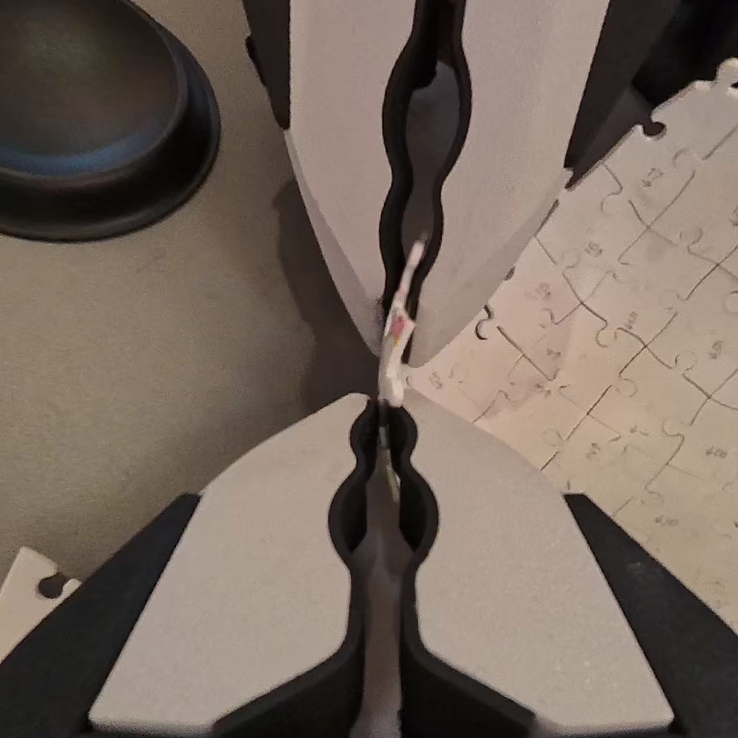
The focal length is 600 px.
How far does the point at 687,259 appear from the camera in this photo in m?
0.168

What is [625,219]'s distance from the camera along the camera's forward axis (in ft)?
0.558

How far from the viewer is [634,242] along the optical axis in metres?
0.171

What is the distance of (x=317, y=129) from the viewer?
0.445ft

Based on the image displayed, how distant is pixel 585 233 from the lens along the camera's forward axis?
0.567 ft

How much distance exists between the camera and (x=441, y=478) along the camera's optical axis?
0.317 ft

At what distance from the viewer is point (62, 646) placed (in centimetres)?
6.9

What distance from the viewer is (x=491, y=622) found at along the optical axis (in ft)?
0.229

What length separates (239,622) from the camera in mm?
71

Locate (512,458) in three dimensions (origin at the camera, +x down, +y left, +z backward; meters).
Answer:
(0.017, -0.025, -0.102)
